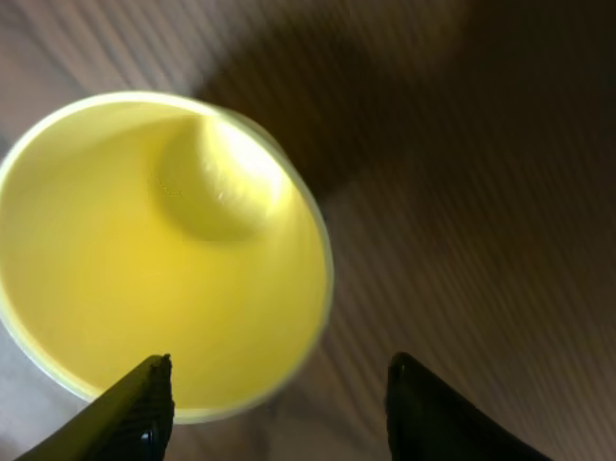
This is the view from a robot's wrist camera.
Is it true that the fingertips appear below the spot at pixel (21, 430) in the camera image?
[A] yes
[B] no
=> B
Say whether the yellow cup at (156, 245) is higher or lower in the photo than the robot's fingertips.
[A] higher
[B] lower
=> A
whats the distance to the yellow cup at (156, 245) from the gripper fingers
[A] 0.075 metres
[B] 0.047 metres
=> A
